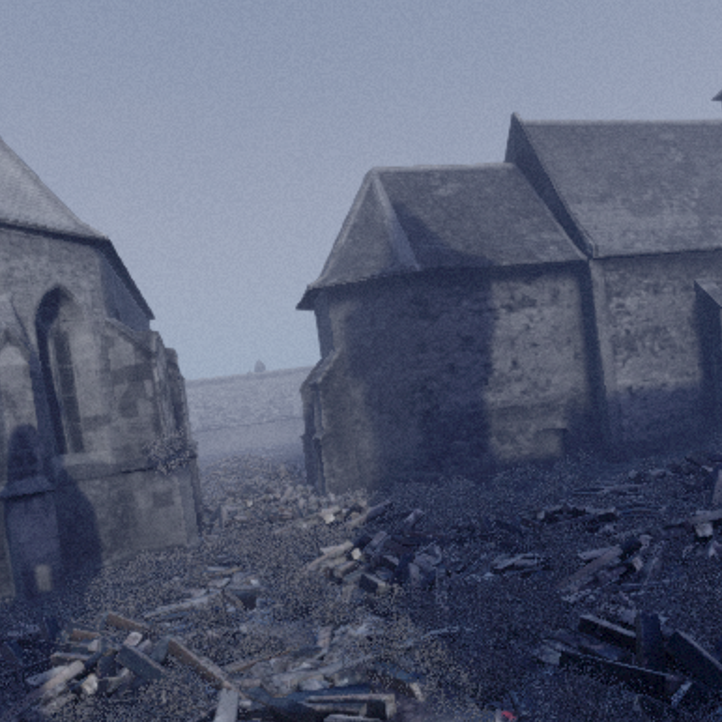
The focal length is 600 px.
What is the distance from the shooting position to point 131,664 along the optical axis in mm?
6696

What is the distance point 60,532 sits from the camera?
1216 centimetres

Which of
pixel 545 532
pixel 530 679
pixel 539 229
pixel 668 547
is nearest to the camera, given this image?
pixel 530 679

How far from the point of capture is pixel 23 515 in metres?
10.7

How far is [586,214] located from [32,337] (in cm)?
1793

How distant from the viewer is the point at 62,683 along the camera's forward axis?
20.3ft

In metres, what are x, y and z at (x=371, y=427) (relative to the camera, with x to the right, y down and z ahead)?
(0.38, 2.30, 20.14)

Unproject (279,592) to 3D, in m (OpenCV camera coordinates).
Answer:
(-1.21, 3.49, 8.75)

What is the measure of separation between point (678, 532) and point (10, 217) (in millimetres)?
13593

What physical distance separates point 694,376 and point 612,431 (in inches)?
152

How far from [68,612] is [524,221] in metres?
18.4

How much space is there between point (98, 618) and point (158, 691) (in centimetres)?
312

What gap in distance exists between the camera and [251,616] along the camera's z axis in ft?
29.6

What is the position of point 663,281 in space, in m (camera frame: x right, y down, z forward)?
(10.57, -2.71, 20.87)

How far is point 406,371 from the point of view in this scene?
19547 mm

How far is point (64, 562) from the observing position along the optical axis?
12.2 meters

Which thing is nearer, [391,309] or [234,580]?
[234,580]

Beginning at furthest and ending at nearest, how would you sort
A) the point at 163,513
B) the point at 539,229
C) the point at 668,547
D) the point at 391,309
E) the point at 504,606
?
1. the point at 539,229
2. the point at 391,309
3. the point at 163,513
4. the point at 668,547
5. the point at 504,606

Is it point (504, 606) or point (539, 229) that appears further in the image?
point (539, 229)

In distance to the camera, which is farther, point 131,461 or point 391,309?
point 391,309

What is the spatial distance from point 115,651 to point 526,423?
15559mm

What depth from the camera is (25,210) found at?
1338 centimetres

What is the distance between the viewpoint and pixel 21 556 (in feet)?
34.6
